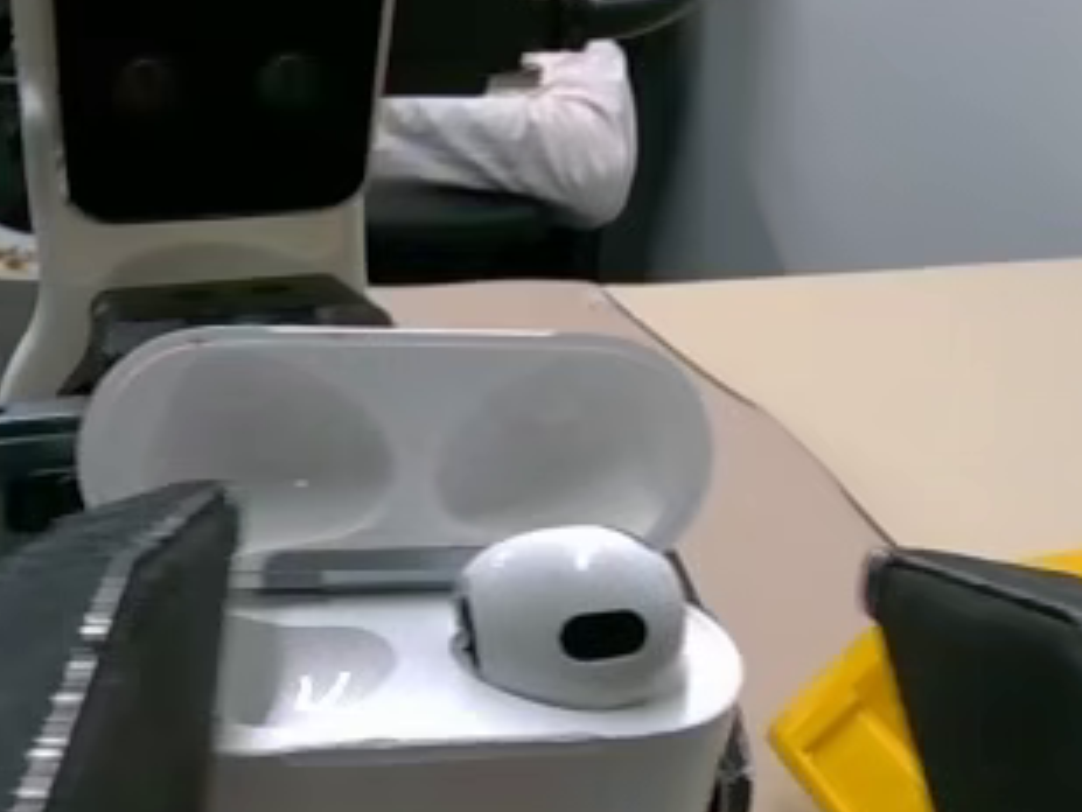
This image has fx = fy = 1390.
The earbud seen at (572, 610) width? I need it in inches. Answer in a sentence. The span of the earbud seen at (572, 610) from edge to edge is 0.7 inches.
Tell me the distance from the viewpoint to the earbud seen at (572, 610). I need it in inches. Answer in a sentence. The scene depth at the earbud seen at (572, 610) is 4.3 inches.
